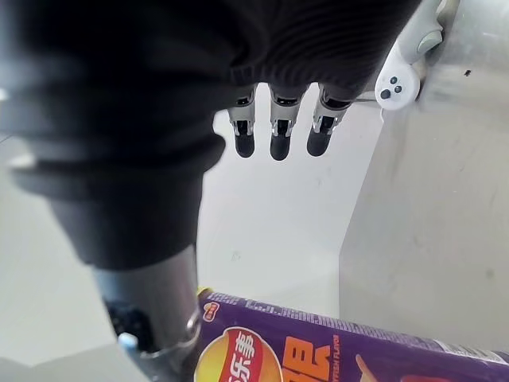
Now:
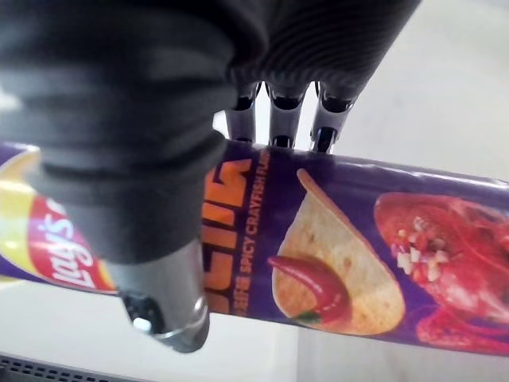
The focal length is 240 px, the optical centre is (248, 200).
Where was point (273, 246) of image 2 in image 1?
out of view
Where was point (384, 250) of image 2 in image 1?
out of view
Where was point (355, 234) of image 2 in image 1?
out of view
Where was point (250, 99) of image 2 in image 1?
on the gripper
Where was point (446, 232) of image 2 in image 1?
out of view
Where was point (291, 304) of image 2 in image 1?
out of view
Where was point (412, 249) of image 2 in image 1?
out of view
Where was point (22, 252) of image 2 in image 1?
out of view
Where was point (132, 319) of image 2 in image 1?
on the gripper
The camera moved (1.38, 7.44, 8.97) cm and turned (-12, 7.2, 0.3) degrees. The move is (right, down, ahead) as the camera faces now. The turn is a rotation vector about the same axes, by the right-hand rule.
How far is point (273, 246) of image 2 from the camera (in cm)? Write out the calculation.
Match in image 1: out of view, so can't triangulate
Depth ~ 9.0 cm
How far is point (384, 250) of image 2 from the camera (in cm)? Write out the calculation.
Match in image 1: out of view, so can't triangulate
Depth ~ 8.9 cm
